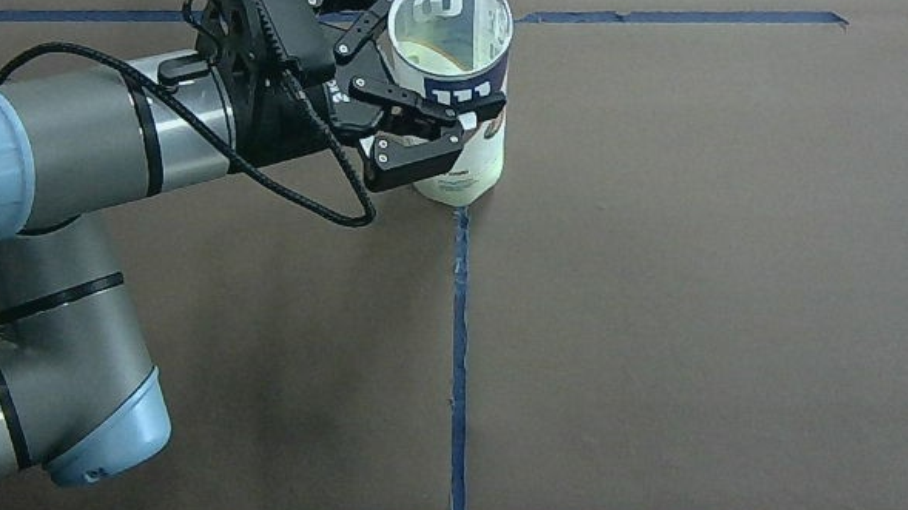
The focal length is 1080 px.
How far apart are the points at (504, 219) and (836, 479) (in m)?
0.30
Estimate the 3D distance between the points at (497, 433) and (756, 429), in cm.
18.9
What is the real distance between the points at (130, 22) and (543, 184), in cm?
36.7
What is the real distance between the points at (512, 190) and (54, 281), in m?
0.36
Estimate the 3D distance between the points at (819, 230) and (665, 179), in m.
0.12
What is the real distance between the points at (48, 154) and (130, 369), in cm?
16.2
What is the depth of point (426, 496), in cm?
76.1
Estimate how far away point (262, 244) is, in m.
0.82
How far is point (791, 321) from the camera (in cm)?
81.3
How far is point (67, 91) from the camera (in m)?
0.55
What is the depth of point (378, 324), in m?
0.81
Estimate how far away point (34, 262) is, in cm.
62.0
